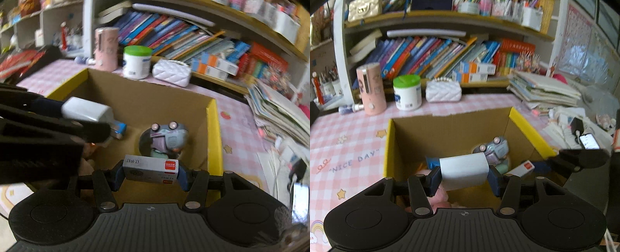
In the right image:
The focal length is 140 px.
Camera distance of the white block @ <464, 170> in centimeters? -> About 13.6 centimetres.
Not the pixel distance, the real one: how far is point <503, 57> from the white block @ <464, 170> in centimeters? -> About 70.2 centimetres.
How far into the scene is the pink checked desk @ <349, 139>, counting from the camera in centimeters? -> About 32.1 centimetres.
